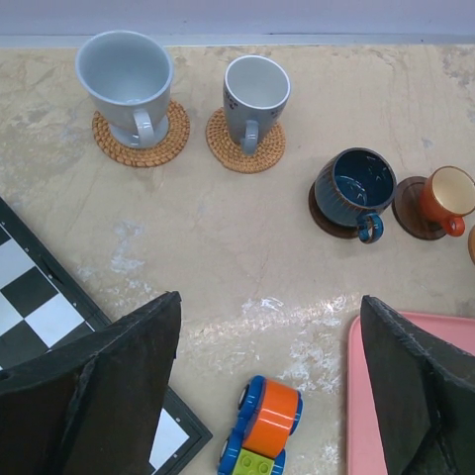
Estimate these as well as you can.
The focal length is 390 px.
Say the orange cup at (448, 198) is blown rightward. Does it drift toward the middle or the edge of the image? the edge
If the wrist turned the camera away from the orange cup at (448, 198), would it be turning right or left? left
